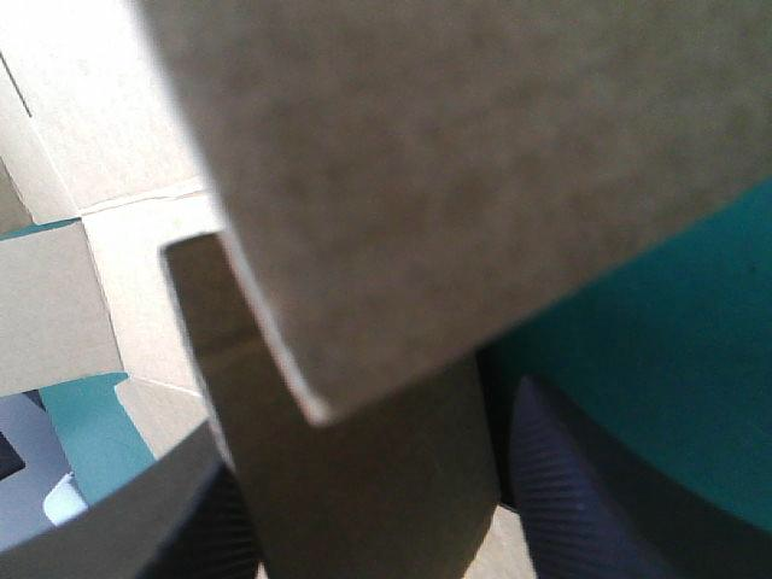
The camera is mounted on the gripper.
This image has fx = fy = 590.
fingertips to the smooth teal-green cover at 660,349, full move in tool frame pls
5.7 centimetres to the right / 1.1 centimetres up / 1.0 centimetres forward

